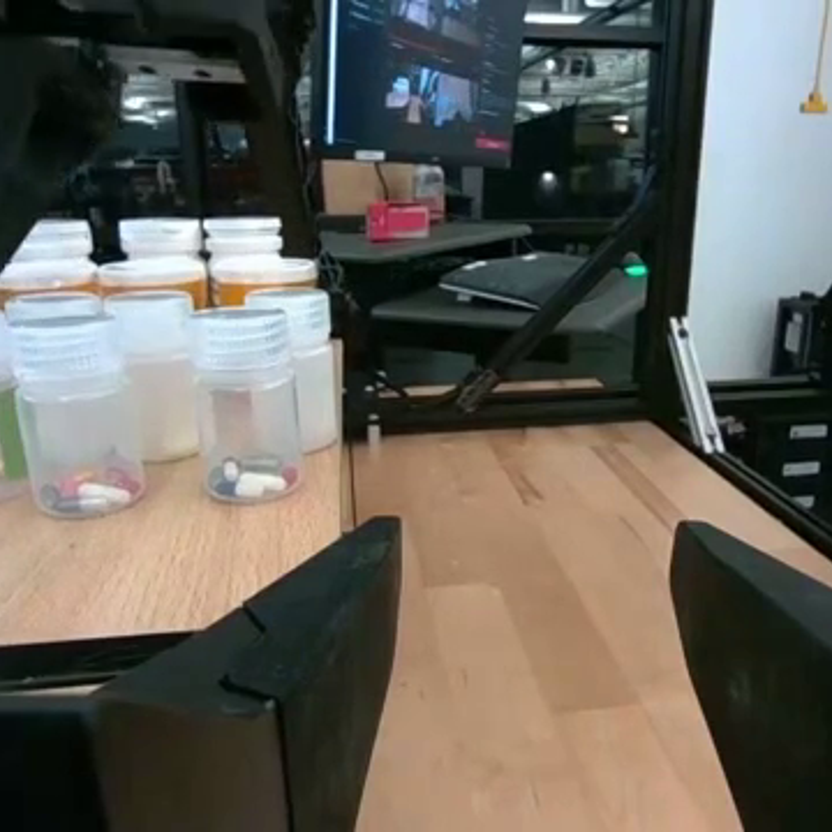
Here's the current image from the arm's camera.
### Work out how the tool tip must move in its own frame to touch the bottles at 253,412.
Move the gripper 84 mm to the left, 26 mm down and 138 mm forward.

